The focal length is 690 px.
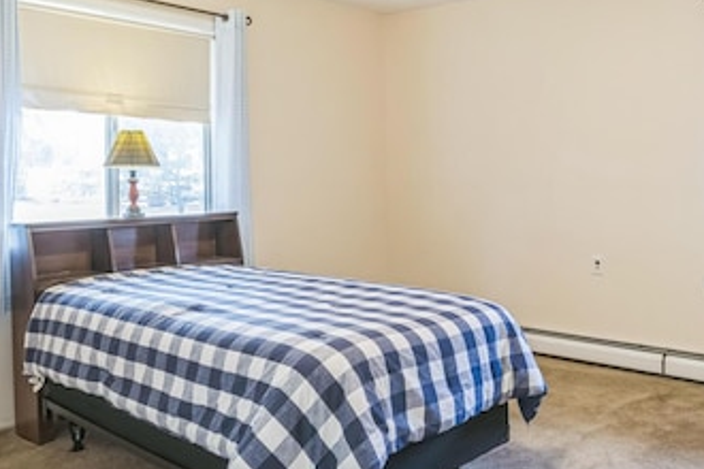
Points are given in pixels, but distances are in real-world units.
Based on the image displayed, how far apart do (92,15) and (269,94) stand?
1.17 meters

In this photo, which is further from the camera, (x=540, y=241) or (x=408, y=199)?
(x=408, y=199)

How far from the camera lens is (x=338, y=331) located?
233 cm

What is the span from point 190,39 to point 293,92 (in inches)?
31.1

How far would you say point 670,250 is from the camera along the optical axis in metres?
3.88

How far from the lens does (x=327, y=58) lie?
16.5 ft

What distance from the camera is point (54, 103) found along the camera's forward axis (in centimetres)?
379

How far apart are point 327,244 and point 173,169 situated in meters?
1.24

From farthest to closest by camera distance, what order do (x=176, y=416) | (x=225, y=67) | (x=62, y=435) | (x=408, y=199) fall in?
(x=408, y=199) → (x=225, y=67) → (x=62, y=435) → (x=176, y=416)

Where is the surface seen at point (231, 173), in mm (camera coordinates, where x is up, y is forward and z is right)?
(381, 4386, -710)

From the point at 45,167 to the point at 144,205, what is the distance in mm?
547

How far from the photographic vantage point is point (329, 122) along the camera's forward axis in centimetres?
509

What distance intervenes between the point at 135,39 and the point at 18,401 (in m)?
1.97

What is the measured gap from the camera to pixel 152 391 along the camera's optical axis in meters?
2.58

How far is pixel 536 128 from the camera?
452 centimetres

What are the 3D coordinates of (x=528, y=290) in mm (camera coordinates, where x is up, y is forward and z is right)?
(-395, 4689, 1236)

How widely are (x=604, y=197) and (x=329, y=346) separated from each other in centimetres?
266

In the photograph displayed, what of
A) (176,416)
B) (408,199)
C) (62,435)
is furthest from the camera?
(408,199)

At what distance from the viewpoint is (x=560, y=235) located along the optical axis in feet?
14.6

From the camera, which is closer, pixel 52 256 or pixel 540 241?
pixel 52 256

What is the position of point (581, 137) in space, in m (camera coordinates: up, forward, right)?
(0.63, 4.27, 1.49)

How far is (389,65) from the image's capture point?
5429 mm

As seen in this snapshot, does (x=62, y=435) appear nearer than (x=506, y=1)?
Yes
